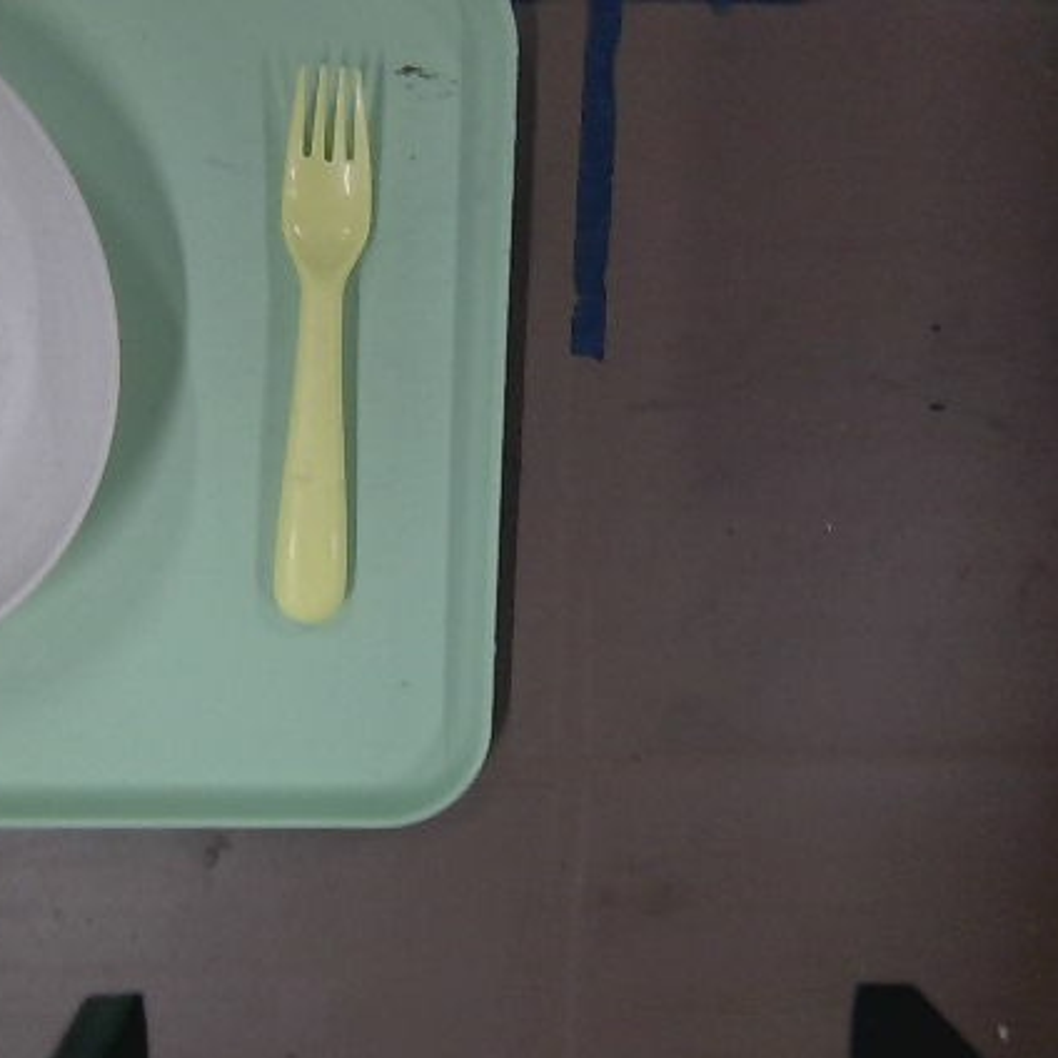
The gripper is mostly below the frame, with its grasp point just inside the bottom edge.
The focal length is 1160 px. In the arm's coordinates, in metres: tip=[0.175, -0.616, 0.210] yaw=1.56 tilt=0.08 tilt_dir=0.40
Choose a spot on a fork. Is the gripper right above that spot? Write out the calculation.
Fork: pixel (328, 205)
Spot straight below the gripper: (429, 670)
Gap right in the picture ≈ -0.025 m
Gap up in the picture ≈ 0.139 m
Picture right, in the arm's axes = (cos(yaw), sin(yaw)) = (cos(1.56), sin(1.56)) = (0.011, 1.000)
Picture up, in the arm's axes = (-sin(yaw), cos(yaw)) = (-1.000, 0.011)
Move = gap right × picture right + gap up × picture up = -0.025 × (0.011, 1.000) + 0.139 × (-1.000, 0.011) = (-0.139, -0.023) m
New position = tip + move = (0.175, -0.616) + (-0.139, -0.023) = (0.036, -0.639) m
Distance to move = √((-0.139)² + (-0.023)²) = 0.141 m
Lined up (within 0.02 m)? 0.141 ≥ 0.02, so no
